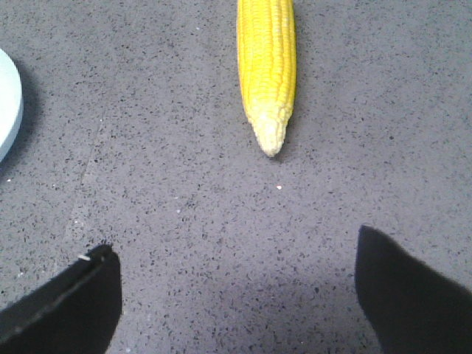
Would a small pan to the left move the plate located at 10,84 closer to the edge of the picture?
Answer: no
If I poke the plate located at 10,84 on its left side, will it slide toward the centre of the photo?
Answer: yes
